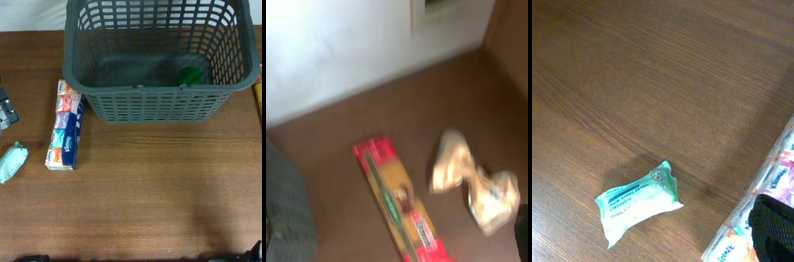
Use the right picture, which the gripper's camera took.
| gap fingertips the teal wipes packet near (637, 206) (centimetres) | 26.3 |
